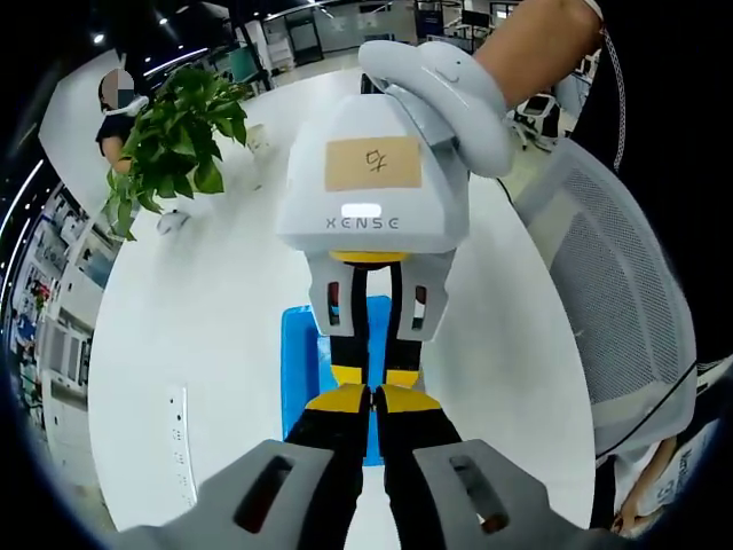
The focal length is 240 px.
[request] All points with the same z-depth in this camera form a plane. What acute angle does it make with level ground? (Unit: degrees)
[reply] Approximately 31°
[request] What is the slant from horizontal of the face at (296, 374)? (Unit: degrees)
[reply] Approximately 84°
